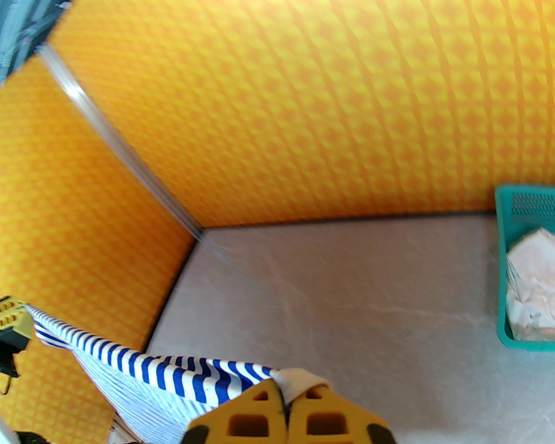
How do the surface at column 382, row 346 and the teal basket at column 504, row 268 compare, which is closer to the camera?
The teal basket at column 504, row 268

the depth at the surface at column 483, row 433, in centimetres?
29.2 cm

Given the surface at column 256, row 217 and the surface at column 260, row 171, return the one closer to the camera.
The surface at column 260, row 171

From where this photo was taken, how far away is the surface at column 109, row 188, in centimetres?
74.0 cm

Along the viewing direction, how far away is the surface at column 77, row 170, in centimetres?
64.5 cm

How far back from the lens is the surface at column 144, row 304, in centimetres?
84.5 cm

